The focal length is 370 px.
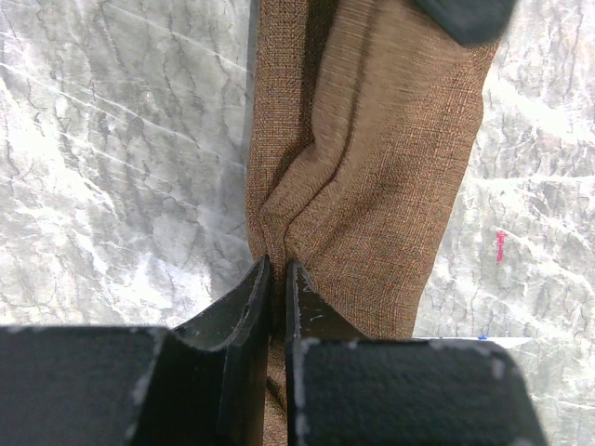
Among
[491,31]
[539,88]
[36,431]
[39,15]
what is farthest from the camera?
[539,88]

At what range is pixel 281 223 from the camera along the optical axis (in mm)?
144

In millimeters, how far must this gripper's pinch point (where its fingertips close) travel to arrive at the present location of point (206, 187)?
45

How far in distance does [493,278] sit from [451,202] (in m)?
0.048

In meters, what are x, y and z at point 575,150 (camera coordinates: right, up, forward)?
(0.125, 0.034, 0.161)

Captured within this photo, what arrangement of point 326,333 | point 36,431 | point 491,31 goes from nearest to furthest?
point 36,431, point 326,333, point 491,31

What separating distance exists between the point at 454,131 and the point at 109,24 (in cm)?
13.7

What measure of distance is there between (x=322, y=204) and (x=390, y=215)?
0.029 m

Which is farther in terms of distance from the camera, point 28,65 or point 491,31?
point 28,65

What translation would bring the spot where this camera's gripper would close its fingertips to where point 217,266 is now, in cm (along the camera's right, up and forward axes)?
(-2.8, 0.0, 0.7)

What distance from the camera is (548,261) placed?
6.74 inches

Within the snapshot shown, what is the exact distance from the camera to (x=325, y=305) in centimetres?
9.6

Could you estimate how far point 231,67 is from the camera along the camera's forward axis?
0.461 ft

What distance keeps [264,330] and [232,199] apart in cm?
5.7

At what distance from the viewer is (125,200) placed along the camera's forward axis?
0.147 meters

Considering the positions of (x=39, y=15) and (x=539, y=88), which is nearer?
(x=39, y=15)

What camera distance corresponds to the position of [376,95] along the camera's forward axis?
0.437 ft

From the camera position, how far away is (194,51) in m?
0.138

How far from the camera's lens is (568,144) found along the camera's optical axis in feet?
0.524

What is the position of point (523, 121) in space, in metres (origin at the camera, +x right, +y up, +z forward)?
(0.098, 0.045, 0.156)

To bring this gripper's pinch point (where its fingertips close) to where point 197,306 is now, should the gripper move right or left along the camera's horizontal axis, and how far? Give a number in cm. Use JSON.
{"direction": "left", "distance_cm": 3.8}

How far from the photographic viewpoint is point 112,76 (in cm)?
13.7

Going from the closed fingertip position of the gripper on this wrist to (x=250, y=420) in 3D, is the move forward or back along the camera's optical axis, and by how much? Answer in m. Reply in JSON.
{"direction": "back", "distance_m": 0.055}

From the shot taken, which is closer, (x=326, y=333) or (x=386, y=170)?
(x=326, y=333)

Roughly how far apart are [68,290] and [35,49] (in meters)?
0.095

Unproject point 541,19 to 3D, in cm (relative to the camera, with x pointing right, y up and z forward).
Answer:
(10.0, 8.4, 14.7)

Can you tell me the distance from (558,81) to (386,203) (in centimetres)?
9.2
